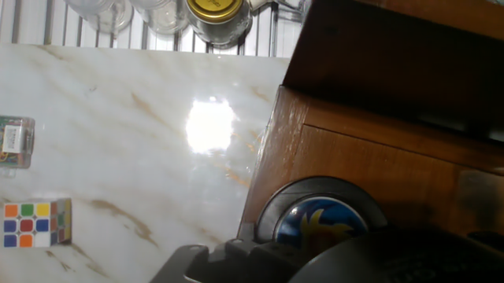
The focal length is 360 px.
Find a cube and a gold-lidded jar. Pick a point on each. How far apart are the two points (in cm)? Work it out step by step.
Cube: pixel (37, 218), depth ≈ 43.5 cm
Gold-lidded jar: pixel (219, 16), depth ≈ 42.4 cm
Offset across the image ≈ 32.9 cm
Depth offset = 43.5 - 42.4 = 1.1 cm
Total distance = sqrt(offset across the image^2 + depth offset^2) = sqrt(32.9^2 + 1.1^2) = 32.9 cm
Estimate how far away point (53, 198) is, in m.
0.487
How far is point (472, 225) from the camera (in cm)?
23.5
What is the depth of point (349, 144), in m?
0.233
